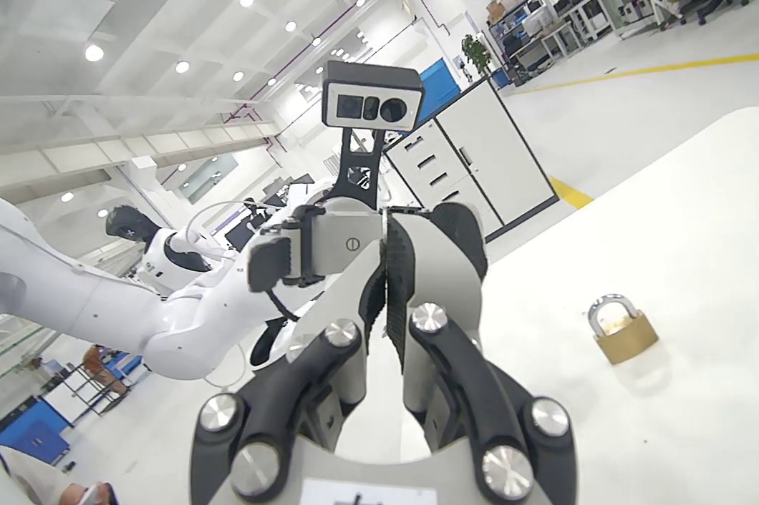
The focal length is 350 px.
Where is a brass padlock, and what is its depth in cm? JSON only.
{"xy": [626, 337], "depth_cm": 28.3}
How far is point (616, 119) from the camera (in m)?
2.669
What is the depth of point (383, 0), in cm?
593.9
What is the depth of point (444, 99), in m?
2.096
